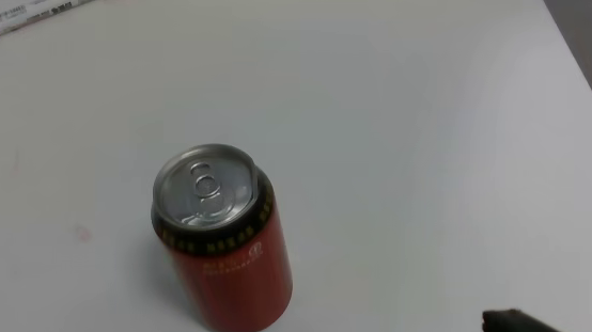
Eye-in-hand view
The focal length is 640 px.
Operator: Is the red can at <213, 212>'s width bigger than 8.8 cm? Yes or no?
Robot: no
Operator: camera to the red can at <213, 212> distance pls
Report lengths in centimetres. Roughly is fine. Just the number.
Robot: 27
